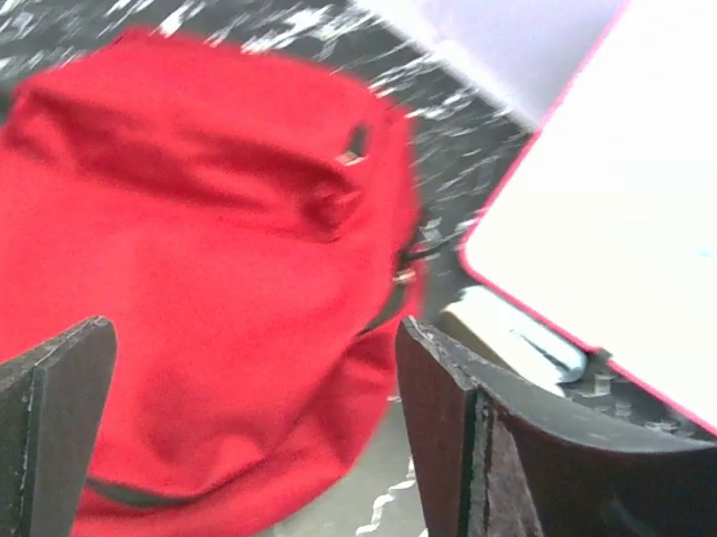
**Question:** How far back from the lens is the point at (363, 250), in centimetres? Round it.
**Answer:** 34 cm.

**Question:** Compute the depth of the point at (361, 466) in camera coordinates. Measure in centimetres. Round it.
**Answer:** 39 cm.

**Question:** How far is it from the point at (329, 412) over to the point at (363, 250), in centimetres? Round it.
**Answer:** 10 cm.

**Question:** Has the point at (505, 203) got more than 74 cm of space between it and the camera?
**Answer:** No.

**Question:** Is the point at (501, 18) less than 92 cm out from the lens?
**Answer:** Yes.

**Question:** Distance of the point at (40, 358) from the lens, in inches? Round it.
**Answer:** 4 in.

